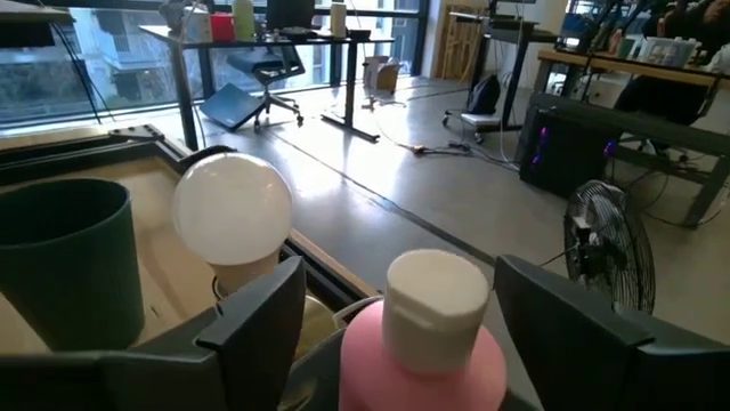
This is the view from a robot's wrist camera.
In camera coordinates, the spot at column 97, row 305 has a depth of 22.6 cm.
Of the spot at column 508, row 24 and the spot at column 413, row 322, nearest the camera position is the spot at column 413, row 322.
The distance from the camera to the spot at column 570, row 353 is 7.2 cm.
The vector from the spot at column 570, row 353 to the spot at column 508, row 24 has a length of 307.3 cm.
